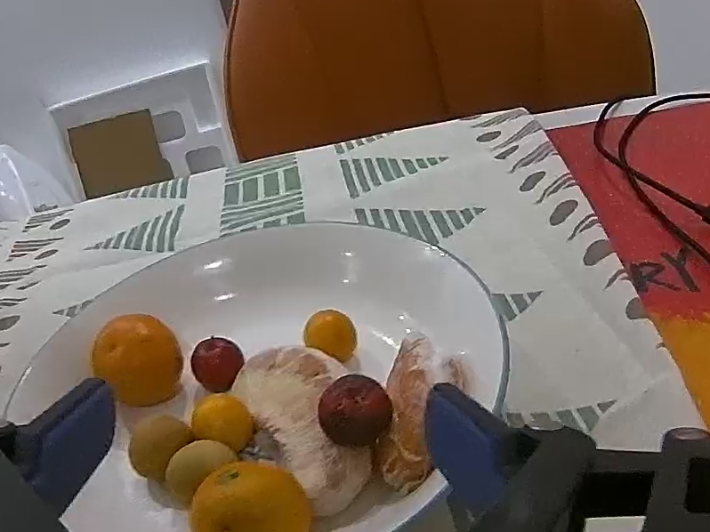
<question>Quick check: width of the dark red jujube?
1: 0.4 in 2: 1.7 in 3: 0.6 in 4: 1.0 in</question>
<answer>4</answer>
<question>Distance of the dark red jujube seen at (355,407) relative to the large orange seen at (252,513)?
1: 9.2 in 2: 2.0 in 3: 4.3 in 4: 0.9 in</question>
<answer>2</answer>
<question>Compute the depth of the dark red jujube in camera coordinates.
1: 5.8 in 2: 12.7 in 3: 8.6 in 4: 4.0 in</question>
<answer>3</answer>
